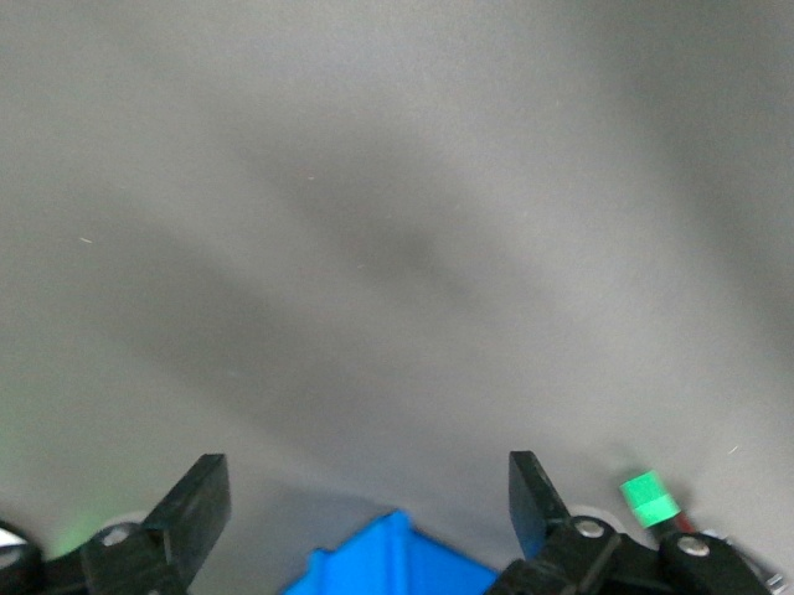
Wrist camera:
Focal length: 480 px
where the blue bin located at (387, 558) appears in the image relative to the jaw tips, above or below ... below
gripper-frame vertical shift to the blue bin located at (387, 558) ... 23 cm down
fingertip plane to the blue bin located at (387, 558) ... 31 cm
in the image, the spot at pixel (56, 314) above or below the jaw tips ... above
